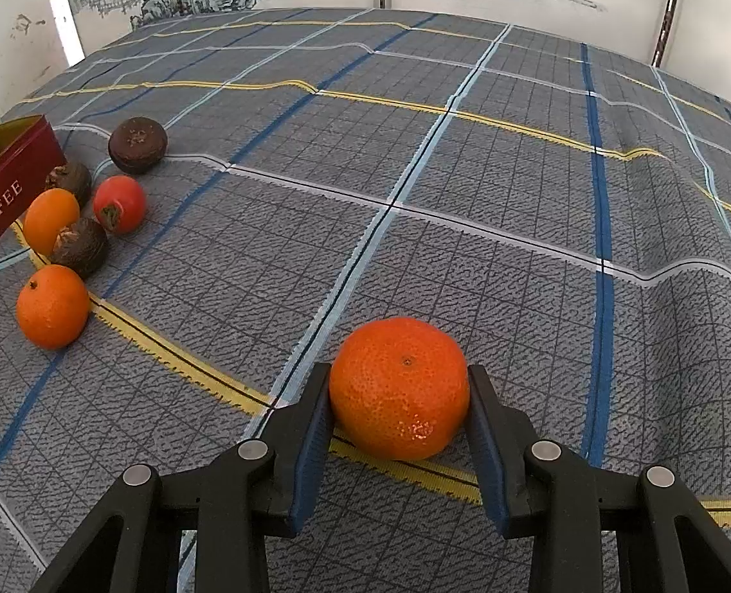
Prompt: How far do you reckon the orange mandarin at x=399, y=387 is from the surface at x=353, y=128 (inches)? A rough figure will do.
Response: 7

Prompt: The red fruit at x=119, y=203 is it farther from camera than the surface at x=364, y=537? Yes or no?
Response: yes

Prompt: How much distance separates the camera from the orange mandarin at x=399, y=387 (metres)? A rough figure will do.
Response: 0.10

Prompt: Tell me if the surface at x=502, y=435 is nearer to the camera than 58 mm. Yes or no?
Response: no

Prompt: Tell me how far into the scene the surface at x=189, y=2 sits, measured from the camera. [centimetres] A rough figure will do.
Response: 66

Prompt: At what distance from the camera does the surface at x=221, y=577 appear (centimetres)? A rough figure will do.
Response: 5

